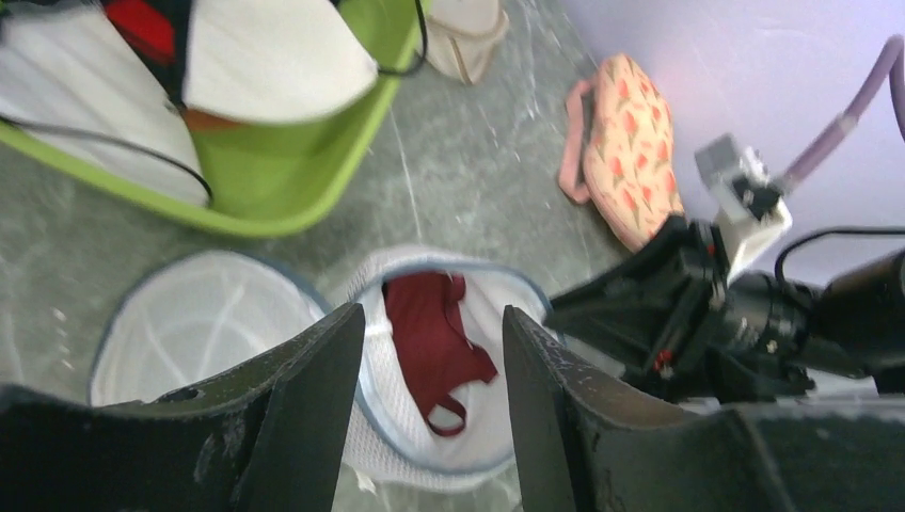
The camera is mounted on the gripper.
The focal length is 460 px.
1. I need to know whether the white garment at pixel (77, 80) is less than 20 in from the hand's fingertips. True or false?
True.
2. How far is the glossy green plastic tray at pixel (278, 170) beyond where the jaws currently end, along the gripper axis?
21.0 cm along the approach axis.
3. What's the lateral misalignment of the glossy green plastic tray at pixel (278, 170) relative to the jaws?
From here, 13.7 cm to the left.
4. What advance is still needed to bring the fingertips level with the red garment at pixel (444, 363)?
Estimated 8.4 cm.
